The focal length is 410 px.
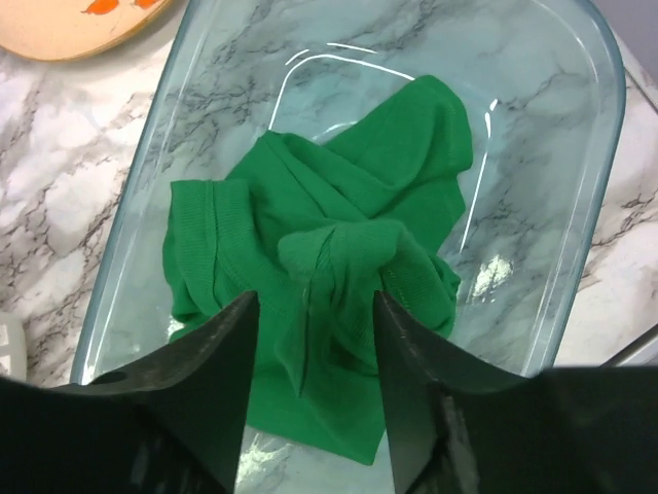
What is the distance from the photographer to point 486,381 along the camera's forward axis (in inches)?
2.74

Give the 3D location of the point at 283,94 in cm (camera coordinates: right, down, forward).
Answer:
(-3.7, -11.7, 30.4)

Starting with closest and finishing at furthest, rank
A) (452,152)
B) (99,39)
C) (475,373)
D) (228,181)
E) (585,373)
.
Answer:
(585,373) → (475,373) → (228,181) → (452,152) → (99,39)

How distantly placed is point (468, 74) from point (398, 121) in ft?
0.26

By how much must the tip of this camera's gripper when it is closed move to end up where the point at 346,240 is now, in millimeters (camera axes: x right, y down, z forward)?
(13, -24, 47)

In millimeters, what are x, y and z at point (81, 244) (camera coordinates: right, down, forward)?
(-191, -4, 305)

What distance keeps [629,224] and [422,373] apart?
1.006ft

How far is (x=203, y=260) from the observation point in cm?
20.8

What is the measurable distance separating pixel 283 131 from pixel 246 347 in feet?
0.71

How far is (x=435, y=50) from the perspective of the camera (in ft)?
0.99

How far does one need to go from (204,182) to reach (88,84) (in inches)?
6.57

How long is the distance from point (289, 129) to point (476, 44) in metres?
0.15

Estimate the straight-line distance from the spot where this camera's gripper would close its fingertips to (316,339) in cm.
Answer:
5.8

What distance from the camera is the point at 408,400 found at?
8.1 centimetres

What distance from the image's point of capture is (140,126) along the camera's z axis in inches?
12.08

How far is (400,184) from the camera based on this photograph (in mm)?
252

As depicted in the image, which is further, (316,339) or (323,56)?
(323,56)

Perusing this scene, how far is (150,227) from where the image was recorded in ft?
0.79

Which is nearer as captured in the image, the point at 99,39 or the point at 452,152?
the point at 452,152

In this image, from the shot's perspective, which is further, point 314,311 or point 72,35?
point 72,35

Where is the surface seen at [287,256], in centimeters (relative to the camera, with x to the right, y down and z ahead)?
(-2.2, 0.4, 19.6)

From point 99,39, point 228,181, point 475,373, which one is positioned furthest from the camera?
point 99,39

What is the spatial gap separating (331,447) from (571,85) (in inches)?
11.60

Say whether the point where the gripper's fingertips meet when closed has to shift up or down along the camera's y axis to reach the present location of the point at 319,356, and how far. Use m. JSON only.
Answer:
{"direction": "down", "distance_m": 0.034}

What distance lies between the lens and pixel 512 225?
297 millimetres

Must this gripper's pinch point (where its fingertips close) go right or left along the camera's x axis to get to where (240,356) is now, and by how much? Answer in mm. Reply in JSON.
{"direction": "left", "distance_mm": 20}

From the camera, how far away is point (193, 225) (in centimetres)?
21.1
